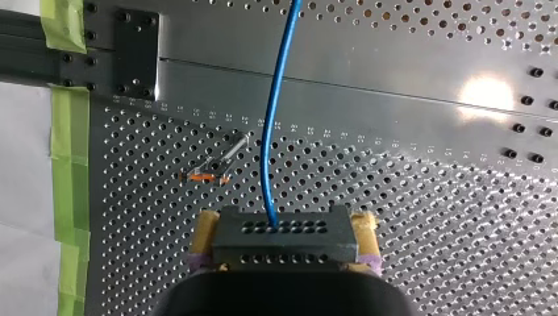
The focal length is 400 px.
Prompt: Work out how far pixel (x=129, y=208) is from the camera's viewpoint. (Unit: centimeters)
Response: 52 centimeters or so.

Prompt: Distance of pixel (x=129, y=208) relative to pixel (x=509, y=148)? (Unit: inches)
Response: I'd say 18 inches.

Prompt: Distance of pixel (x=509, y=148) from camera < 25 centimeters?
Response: No

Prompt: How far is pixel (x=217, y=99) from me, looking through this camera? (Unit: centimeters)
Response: It's roughly 47 centimeters from the lens.

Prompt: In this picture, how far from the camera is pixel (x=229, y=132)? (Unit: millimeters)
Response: It's about 480 millimeters away.

